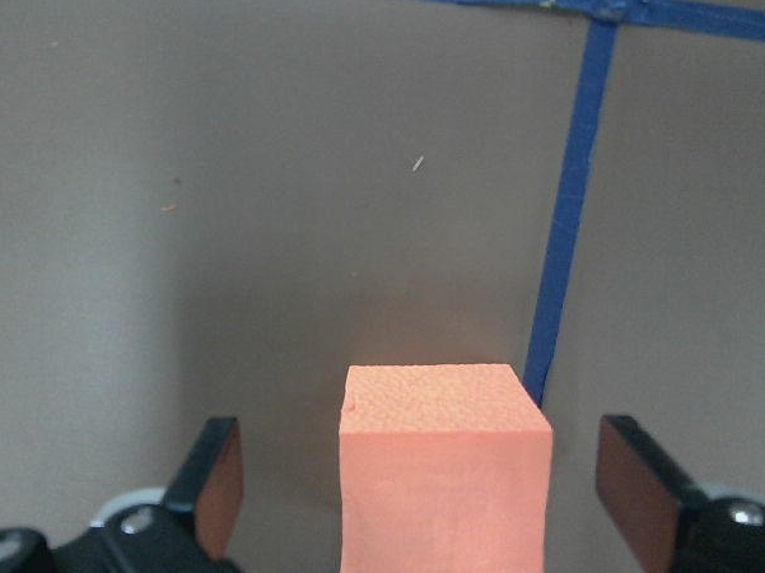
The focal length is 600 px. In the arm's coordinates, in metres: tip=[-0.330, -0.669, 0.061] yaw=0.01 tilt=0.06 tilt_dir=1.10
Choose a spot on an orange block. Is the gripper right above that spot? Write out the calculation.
Orange block: at (444, 443)
Going straight down, the gripper lands at: (416, 427)
Gap right in the image ≈ 0.007 m
Gap up in the image ≈ -0.004 m
Image right, in the arm's axes = (cos(yaw), sin(yaw)) = (cos(0.01), sin(0.01)) = (1.000, 0.010)
Image up, in the arm's axes = (-sin(yaw), cos(yaw)) = (-0.010, 1.000)
Move = gap right * image right + gap up * image up = 0.007 * (1.000, 0.010) + (-0.004) * (-0.010, 1.000) = (0.007, -0.004) m
Target = tip + move = (-0.330, -0.669) + (0.007, -0.004) = (-0.323, -0.673) m
Distance to move = sqrt(0.007^2 + (-0.004)^2) = 0.008 m
Lined up (within 0.02 m)? 0.008 < 0.02, so yes
